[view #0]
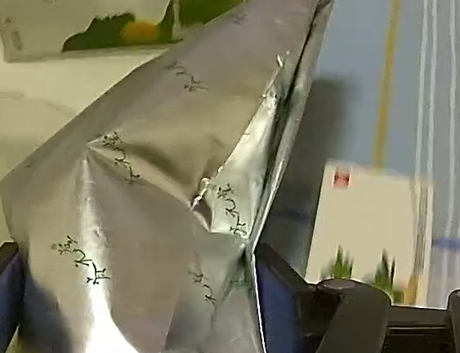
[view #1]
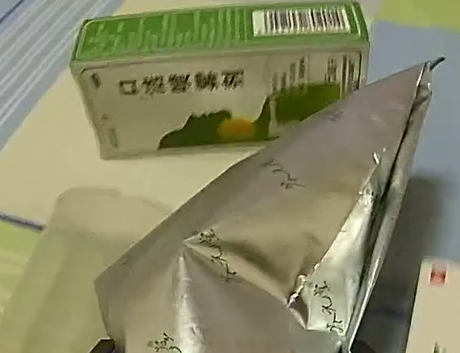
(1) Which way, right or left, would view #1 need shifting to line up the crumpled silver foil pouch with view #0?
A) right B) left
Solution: B) left
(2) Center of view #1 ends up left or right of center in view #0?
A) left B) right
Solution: A) left
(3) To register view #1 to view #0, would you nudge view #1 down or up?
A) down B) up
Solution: B) up
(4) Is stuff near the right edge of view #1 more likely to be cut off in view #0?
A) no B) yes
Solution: A) no
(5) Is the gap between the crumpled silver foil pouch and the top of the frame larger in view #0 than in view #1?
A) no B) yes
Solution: A) no
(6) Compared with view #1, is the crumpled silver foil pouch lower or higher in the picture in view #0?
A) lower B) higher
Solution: B) higher
